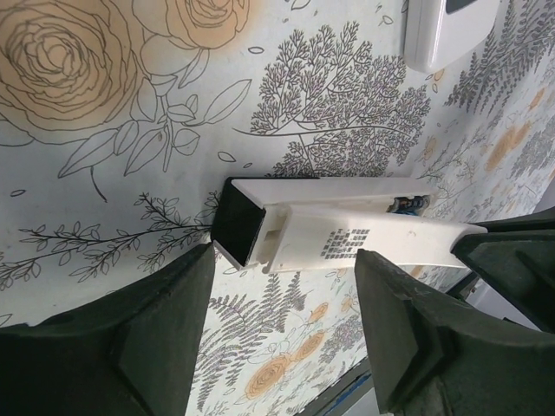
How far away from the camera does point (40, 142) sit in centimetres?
9.4

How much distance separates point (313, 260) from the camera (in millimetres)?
155

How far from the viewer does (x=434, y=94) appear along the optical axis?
0.208 m

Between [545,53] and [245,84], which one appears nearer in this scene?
[245,84]

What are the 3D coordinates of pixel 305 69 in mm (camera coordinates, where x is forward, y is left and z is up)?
(137, -11, 51)

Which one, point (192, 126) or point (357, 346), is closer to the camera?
point (192, 126)

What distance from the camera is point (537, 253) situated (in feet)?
0.662

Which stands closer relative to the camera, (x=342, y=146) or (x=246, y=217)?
(x=246, y=217)

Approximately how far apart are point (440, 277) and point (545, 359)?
1.473 feet

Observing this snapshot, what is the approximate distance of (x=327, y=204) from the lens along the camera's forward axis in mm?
150

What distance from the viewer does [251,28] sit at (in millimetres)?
114

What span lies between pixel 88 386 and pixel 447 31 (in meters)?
0.172

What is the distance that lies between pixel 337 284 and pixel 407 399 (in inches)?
6.82

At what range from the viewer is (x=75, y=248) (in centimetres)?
11.5

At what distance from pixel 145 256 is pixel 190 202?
25 mm

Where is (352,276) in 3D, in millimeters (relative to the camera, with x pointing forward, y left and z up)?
(268, -55, -49)

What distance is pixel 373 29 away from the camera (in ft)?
0.488
